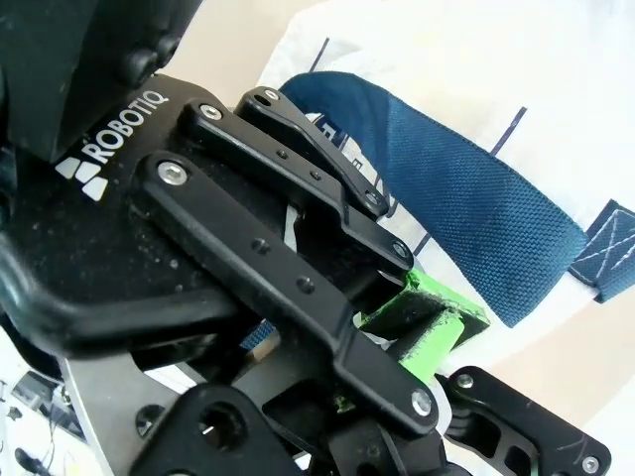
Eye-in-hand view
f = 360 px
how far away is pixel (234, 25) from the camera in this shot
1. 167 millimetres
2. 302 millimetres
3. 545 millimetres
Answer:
2. 302 millimetres
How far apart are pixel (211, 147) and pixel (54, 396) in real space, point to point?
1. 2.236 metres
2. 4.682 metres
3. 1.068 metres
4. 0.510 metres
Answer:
3. 1.068 metres
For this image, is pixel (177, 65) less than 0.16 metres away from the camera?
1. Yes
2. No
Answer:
2. No
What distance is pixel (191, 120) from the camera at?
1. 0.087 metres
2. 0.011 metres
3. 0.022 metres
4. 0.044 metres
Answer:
1. 0.087 metres
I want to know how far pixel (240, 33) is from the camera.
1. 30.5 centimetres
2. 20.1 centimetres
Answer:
1. 30.5 centimetres
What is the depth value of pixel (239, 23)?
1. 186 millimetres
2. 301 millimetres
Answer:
2. 301 millimetres
